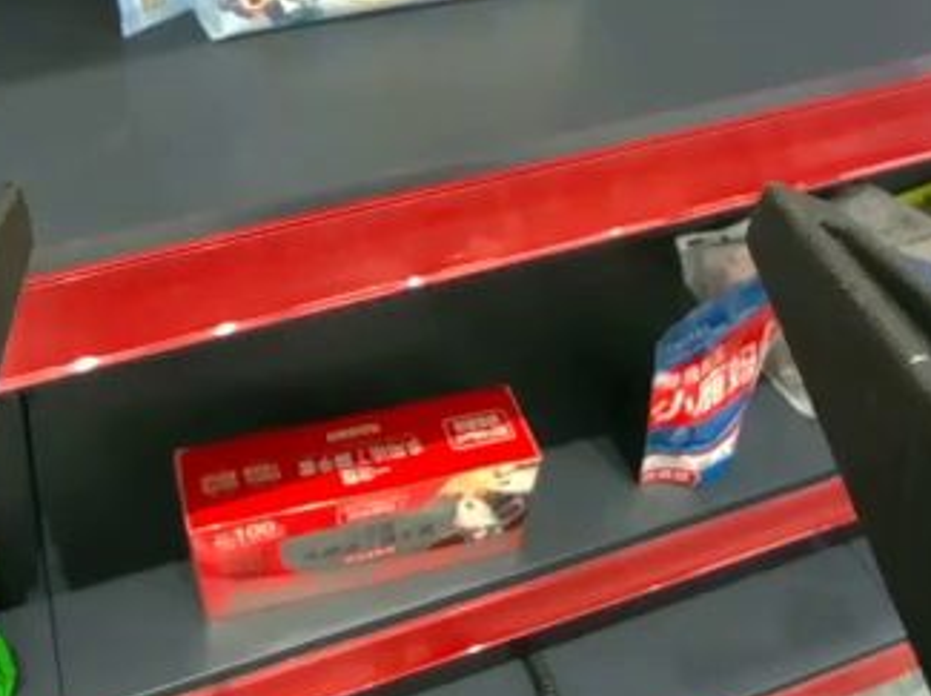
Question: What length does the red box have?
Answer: about 23.4 centimetres

